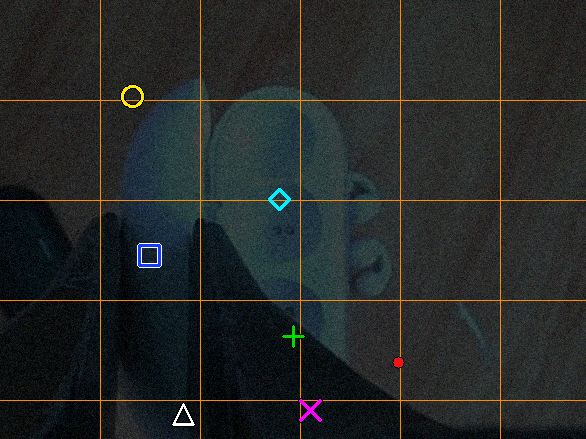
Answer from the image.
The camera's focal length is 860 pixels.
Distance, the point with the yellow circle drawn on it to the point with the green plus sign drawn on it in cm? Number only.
31.6
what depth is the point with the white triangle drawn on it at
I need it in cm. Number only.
13.8
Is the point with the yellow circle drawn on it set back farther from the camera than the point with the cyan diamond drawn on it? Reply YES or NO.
YES.
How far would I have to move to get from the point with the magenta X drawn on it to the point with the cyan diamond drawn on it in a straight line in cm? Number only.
7.8
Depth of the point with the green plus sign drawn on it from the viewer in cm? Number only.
9.7
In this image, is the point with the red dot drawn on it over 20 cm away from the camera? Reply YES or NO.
YES.
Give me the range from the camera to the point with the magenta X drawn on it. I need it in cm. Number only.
7.6
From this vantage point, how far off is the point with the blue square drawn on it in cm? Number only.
13.9
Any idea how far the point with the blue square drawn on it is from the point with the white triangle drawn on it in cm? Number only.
2.6
